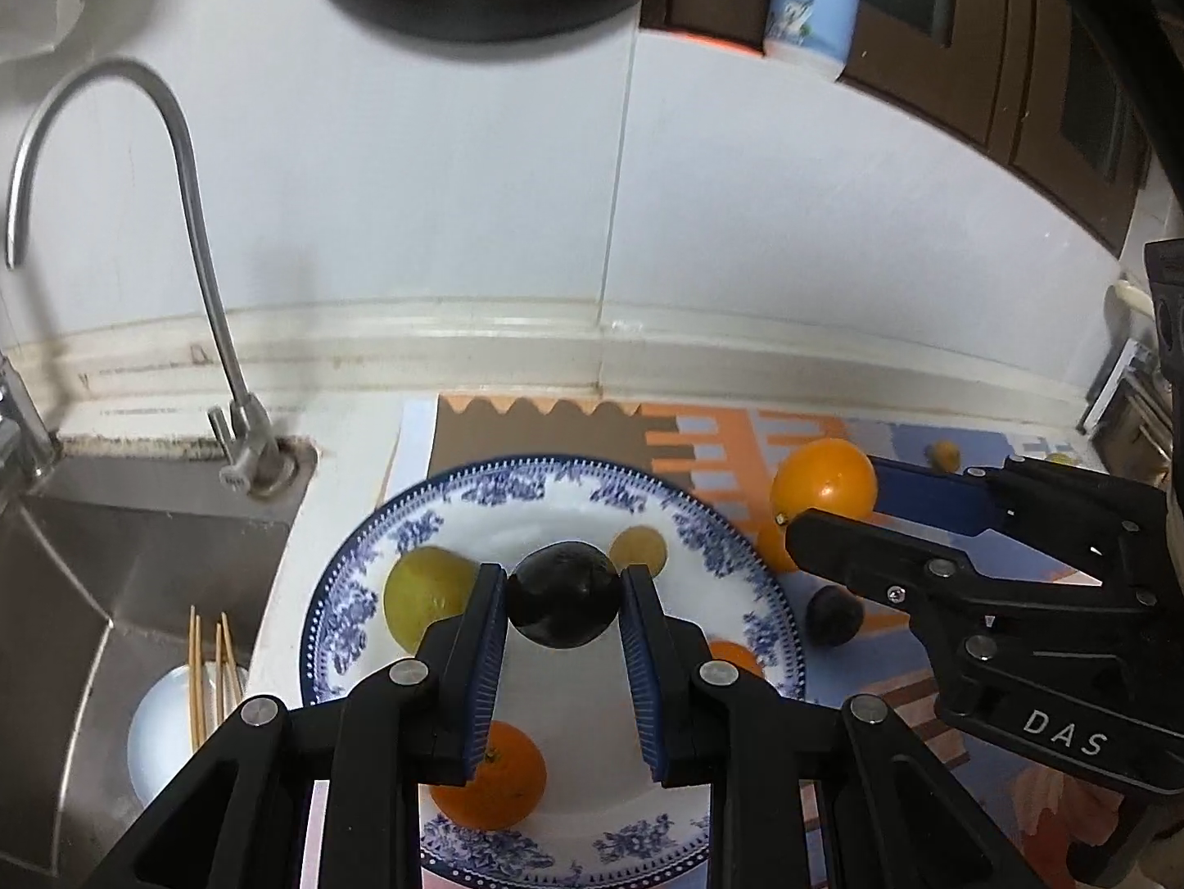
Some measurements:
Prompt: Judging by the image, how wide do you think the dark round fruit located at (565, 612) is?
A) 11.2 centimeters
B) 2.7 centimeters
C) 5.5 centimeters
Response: B)

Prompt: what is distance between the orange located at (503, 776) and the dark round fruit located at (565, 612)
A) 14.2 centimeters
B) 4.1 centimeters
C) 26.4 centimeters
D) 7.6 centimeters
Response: D)

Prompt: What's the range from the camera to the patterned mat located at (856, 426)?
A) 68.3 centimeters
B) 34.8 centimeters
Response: B)

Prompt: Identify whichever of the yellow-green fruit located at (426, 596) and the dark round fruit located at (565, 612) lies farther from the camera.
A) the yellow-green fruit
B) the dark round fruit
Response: A)

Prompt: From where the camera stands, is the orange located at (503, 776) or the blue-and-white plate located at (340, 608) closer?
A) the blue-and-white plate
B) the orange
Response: B)

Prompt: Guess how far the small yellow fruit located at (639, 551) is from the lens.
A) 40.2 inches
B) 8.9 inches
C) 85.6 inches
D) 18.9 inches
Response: B)

